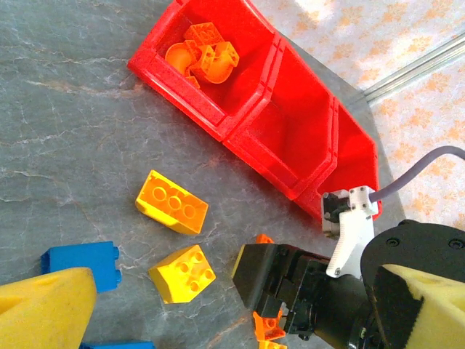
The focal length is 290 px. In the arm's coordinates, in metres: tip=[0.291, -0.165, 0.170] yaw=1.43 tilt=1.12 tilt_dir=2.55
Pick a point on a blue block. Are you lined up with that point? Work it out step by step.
Blue block: pixel (97, 256)
Where the gripper would land if it went straight down: (84, 305)
Error right in the picture ≈ -0.007 m, after correcting for the viewing angle (in raw pixels, the point is right of the landing spot)
Error up in the picture ≈ 0.028 m
Picture right, in the arm's axes = (cos(yaw), sin(yaw)) = (cos(1.43), sin(1.43)) = (0.140, 0.990)
Picture up, in the arm's axes = (-sin(yaw), cos(yaw)) = (-0.990, 0.140)
Move = error right · picture right + error up · picture up = -0.007 · (0.140, 0.990) + 0.028 · (-0.990, 0.140) = (-0.029, -0.003) m
Goal = tip + move = (0.291, -0.165) + (-0.029, -0.003) = (0.262, -0.168) m
Distance to move = √((-0.029)² + (-0.003)²) = 0.029 m
Lined up (within 0.02 m)? 0.029 ≥ 0.02, so no
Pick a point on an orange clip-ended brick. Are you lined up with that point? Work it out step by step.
Orange clip-ended brick: pixel (267, 329)
Where the gripper would land if it went straight down: (84, 305)
Error right in the picture ≈ 0.174 m
Error up in the picture ≈ -0.015 m
Picture right, in the arm's axes = (cos(yaw), sin(yaw)) = (cos(1.43), sin(1.43)) = (0.140, 0.990)
Picture up, in the arm's axes = (-sin(yaw), cos(yaw)) = (-0.990, 0.140)
Move = error right · picture right + error up · picture up = 0.174 · (0.140, 0.990) + (-0.015) · (-0.990, 0.140) = (0.039, 0.170) m
Goal = tip + move = (0.291, -0.165) + (0.039, 0.170) = (0.330, 0.005) m
Distance to move = √(0.039² + 0.170²) = 0.174 m
Lined up (within 0.02 m)? 0.174 ≥ 0.02, so no
